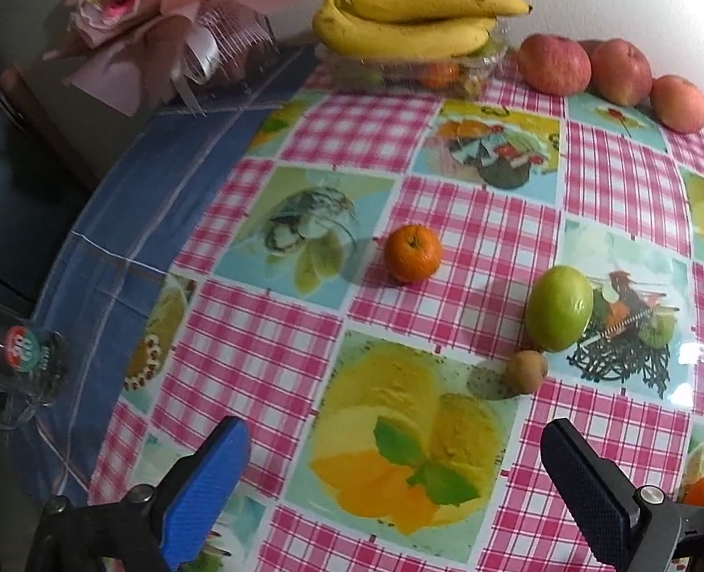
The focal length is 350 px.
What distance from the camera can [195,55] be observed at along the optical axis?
0.922ft

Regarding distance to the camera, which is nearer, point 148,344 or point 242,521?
point 242,521

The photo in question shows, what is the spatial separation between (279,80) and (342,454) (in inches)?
16.78

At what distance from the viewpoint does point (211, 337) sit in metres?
0.241

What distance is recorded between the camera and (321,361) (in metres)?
0.215

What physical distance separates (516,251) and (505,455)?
0.132 metres

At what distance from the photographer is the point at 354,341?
8.48 inches

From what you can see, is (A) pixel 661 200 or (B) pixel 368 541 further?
(A) pixel 661 200

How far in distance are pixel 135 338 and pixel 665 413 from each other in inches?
15.88

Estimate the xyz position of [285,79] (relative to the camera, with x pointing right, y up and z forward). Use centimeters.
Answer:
(-9.1, 26.3, 38.9)

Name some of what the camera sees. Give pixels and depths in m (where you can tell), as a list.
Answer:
- green fruit (560, 308): 0.161 m
- kiwi (525, 371): 0.165 m
- glass mug (21, 365)

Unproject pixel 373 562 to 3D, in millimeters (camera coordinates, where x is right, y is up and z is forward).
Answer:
(8, -154, 152)

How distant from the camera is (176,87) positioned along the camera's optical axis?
1.059 feet

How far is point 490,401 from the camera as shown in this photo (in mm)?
181

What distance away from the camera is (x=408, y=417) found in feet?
0.618

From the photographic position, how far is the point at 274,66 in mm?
418

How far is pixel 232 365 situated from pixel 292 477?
0.086 m

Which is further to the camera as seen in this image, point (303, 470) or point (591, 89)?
point (591, 89)
